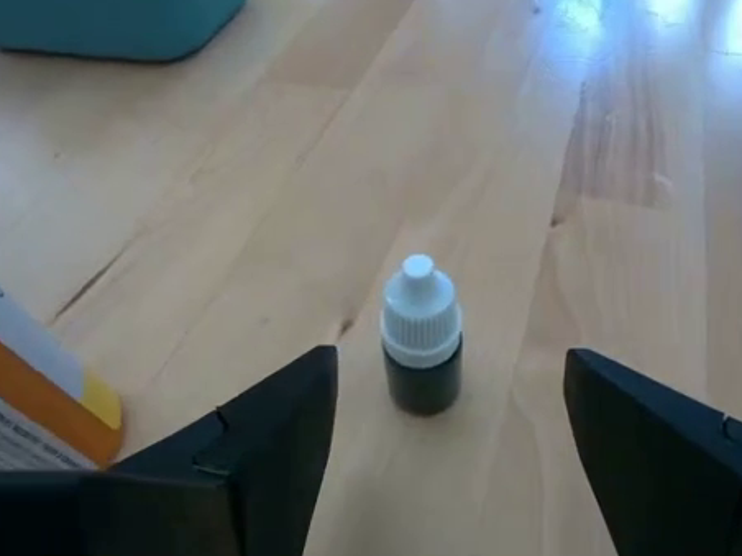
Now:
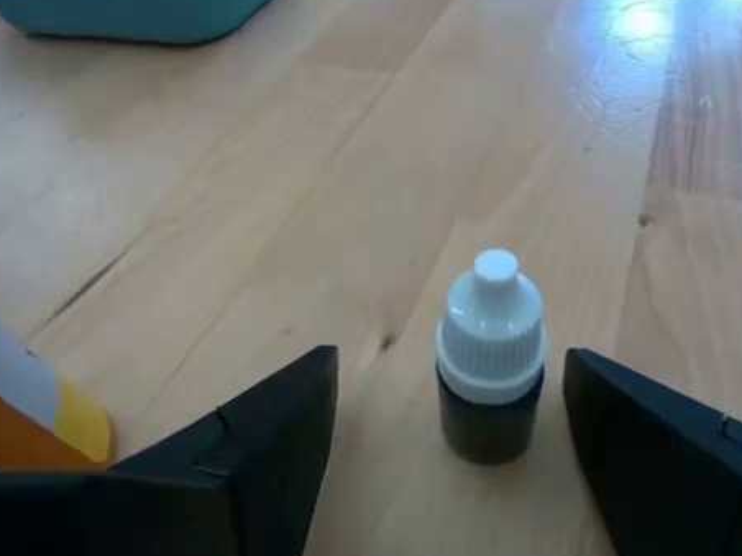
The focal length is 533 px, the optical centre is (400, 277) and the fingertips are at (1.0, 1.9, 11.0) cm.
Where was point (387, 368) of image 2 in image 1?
[347, 346]
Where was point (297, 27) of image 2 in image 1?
[262, 43]
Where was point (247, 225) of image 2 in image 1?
[225, 230]
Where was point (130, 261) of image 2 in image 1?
[125, 262]
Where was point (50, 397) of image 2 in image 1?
[79, 378]
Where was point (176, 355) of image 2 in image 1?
[172, 342]
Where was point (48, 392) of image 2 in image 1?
[77, 374]
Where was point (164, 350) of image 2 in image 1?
[161, 339]
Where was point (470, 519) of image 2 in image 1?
[414, 460]
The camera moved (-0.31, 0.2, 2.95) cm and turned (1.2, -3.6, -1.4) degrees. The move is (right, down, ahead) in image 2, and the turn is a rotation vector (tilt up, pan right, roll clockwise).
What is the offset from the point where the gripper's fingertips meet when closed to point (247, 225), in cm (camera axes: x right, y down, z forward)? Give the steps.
Same point in image 1: (225, 230)
Lens distortion: small
Without the rotation = (225, 230) rotated by (-1.2, 3.6, 1.4) degrees = (263, 238)
Parallax in x = 263 - 247 = 16 px
Pixels from centre = 263 - 400 = -137 px
Depth = (focal length · move right - pixels from centre · move ahead) / parallax = (533 · (-0.31) - (-137) · 2.95) / 16 = (-165.23 - (-404.15)) / 16 = 238.92 / 16 = 14.9 cm
Right of the camera = (x - centre x) · depth / focal length = (247 - 400) · 14.9 / 533 = -4.3 cm
Down from the camera = (y - centre y) · depth / focal length = (225 - 277) · 14.9 / 533 = -1.5 cm
From the fingertips = (right, down, depth) - fingertips = (-4.3, -1.5, 14.9) - (1.0, 1.9, 11.0) = (-5.3, -3.4, 3.9) cm
Between the fingers? no
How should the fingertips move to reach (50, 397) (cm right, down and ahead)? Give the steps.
Same point in image 1: (79, 378)
Lens distortion: small
Without the rotation = (79, 378) rotated by (-1.2, 3.6, 1.4) degrees = (119, 379)
Parallax in x = 119 - 50 = 69 px
Pixels from centre = 119 - 400 = -281 px
Depth = (focal length · move right - pixels from centre · move ahead) / parallax = (533 · (-0.31) - (-281) · 2.95) / 69 = (-165.23 - (-828.95)) / 69 = 663.72 / 69 = 9.6 cm
Right of the camera = (x - centre x) · depth / focal length = (50 - 400) · 9.6 / 533 = -6.3 cm
Down from the camera = (y - centre y) · depth / focal length = (397 - 277) · 9.6 / 533 = 2.2 cm
From the fingertips = (right, down, depth) - fingertips = (-6.3, 2.2, 9.6) - (1.0, 1.9, 11.0) = (-7.3, 0.3, -1.4) cm
Between the fingers? no
